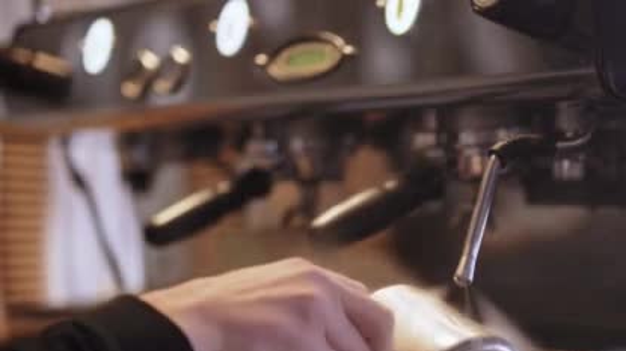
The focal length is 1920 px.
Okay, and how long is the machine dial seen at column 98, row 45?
0.2 ft
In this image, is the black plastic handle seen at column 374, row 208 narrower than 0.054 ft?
No
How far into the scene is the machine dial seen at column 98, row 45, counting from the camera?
6.0 ft
